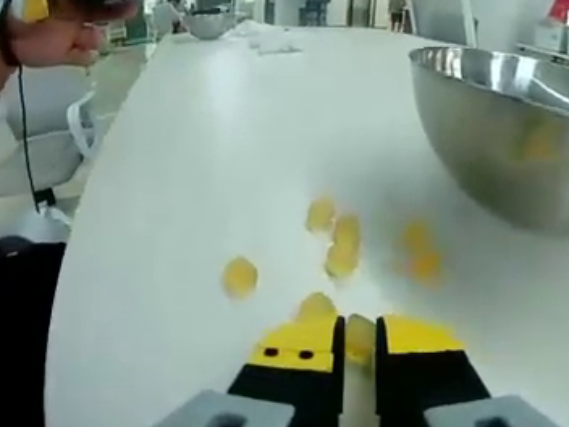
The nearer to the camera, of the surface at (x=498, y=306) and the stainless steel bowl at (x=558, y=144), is the stainless steel bowl at (x=558, y=144).
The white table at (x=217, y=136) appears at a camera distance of 302 millimetres.
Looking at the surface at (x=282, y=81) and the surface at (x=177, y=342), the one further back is the surface at (x=282, y=81).
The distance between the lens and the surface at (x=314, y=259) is 165 millimetres.
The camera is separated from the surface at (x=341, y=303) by 141 millimetres.
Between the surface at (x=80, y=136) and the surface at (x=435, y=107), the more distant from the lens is the surface at (x=80, y=136).
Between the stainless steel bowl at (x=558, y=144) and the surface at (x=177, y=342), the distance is 163 millimetres.
